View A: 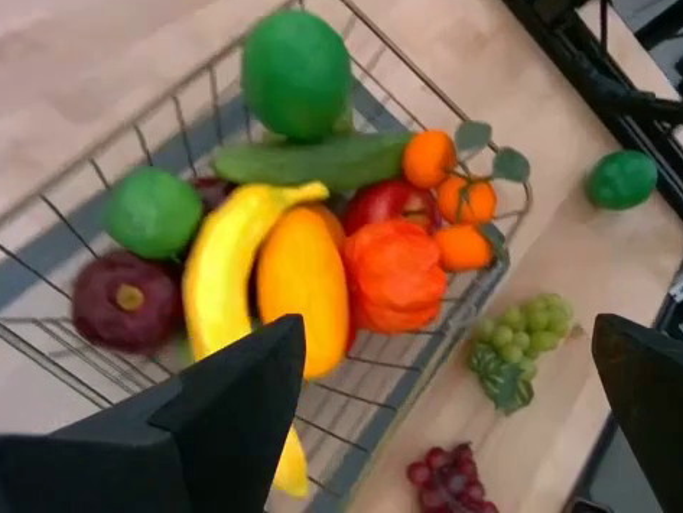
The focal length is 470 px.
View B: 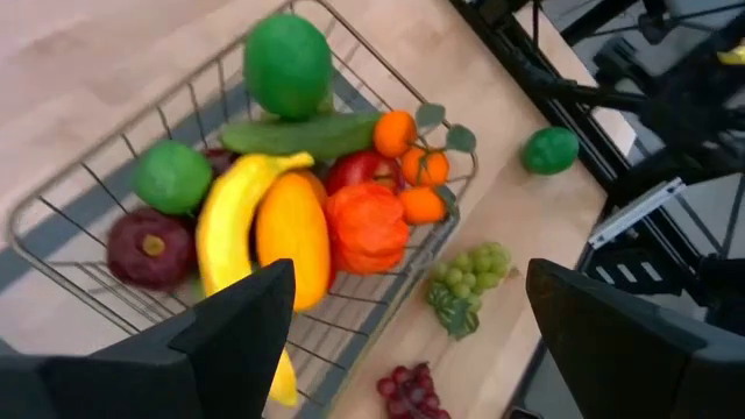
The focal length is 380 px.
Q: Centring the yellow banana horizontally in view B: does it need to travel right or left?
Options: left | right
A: right
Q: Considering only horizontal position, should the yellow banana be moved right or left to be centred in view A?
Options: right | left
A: right
